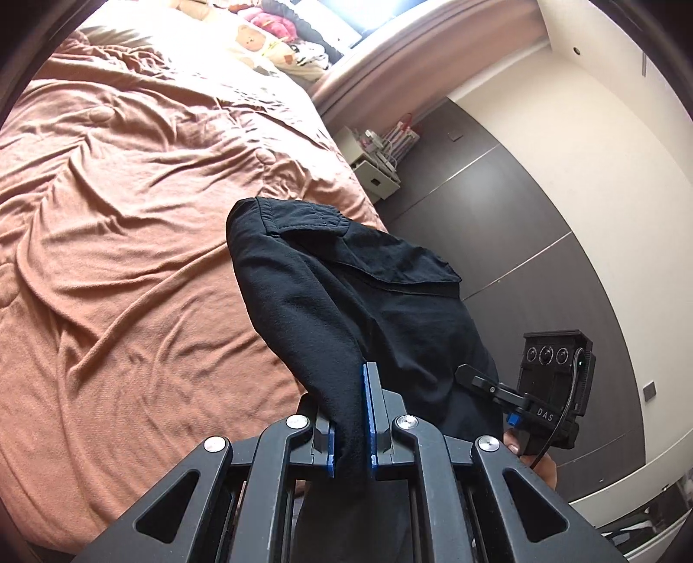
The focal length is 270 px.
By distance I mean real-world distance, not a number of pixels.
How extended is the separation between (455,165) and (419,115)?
19.98 inches

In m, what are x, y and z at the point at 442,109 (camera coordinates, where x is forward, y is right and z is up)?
(1.491, 0.681, 1.378)

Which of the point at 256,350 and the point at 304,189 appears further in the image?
the point at 304,189

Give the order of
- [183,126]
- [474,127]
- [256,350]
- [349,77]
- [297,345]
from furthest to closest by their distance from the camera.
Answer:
[474,127] → [349,77] → [183,126] → [256,350] → [297,345]

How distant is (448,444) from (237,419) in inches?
9.09

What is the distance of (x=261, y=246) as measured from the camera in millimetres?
134

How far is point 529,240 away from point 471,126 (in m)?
0.88

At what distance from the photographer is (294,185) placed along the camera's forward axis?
57.2 cm

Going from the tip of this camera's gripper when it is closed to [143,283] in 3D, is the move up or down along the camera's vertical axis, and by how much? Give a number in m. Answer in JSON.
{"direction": "up", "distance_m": 0.053}

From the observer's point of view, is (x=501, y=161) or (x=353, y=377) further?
(x=501, y=161)

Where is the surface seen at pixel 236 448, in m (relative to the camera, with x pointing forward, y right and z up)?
(0.071, -0.036, -0.048)

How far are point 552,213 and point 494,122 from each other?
2.396ft

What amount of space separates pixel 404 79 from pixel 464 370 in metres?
1.79

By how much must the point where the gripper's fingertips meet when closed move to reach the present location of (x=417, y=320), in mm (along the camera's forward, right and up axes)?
(54, 49, 20)

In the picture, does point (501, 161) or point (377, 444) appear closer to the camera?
point (377, 444)

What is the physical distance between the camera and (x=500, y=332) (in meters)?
1.22

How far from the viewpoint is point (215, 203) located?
38.1cm

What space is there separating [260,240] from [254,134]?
59.1cm

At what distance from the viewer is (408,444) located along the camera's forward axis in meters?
0.07

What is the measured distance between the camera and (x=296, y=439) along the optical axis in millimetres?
77

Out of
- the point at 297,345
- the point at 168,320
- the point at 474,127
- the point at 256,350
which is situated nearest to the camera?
the point at 297,345

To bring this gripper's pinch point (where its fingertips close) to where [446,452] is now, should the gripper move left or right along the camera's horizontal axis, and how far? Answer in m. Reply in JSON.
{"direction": "right", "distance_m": 0.029}

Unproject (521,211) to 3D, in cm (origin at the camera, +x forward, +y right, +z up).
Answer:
(118.0, 94.9, 47.9)

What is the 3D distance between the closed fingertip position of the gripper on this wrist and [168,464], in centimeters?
19.1

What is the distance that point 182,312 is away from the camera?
0.25 meters

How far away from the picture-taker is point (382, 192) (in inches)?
66.47

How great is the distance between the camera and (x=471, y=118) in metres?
1.36
